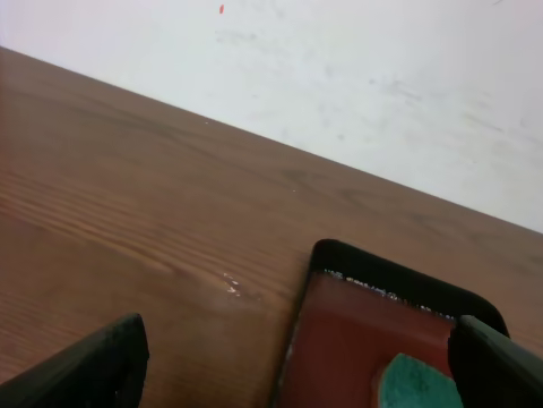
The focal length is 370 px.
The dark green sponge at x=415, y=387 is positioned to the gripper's right.
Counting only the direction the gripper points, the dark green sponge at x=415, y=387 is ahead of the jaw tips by 10.2 cm.
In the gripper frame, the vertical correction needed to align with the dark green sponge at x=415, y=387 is 15.4 cm down.
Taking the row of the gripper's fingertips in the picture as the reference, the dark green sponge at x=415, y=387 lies below it.
